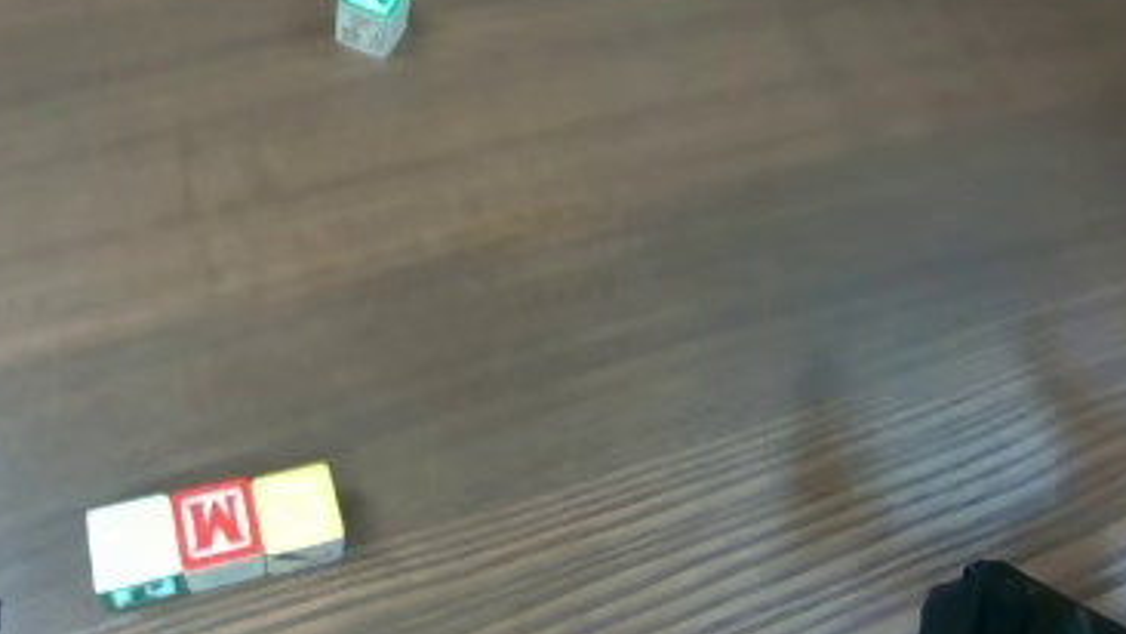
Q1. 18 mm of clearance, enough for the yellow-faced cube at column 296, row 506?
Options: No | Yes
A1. No

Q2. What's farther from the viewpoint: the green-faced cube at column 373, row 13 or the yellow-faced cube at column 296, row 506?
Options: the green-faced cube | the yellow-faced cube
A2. the green-faced cube

